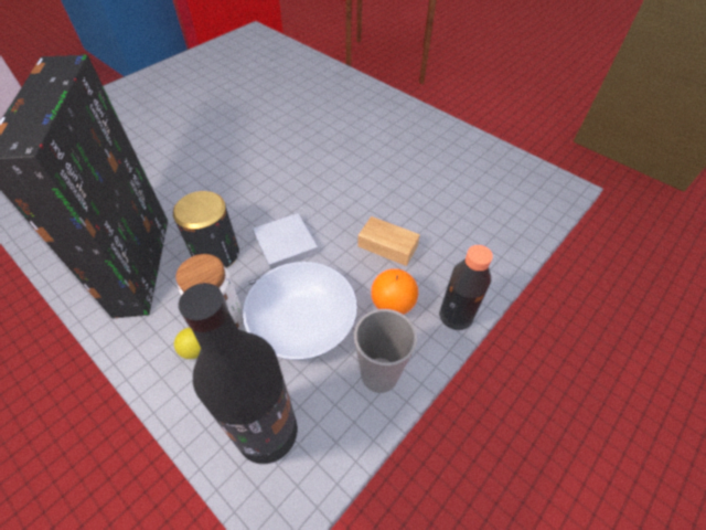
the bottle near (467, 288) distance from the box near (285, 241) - 0.303 m
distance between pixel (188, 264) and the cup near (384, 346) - 0.270 m
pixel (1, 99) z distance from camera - 1.294 m
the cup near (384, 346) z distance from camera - 0.566 m
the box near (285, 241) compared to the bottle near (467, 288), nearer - the bottle
